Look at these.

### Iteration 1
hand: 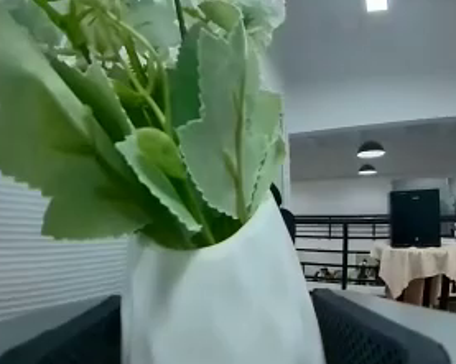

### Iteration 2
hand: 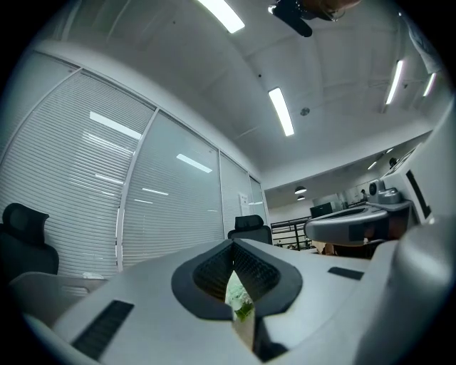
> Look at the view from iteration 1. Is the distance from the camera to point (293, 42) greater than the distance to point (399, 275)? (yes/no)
Yes
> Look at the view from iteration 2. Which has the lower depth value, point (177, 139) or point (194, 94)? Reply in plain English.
Point (177, 139) is in front.
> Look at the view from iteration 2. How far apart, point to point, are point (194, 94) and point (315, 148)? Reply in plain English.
About 3.61 meters.
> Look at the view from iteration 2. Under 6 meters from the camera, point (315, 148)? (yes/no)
Yes
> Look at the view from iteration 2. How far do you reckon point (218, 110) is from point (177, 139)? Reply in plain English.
I get 1.75 meters.
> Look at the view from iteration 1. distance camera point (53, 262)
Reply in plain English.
It's about 0.71 meters away.
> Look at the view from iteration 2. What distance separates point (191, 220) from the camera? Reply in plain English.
Around 1.02 meters.
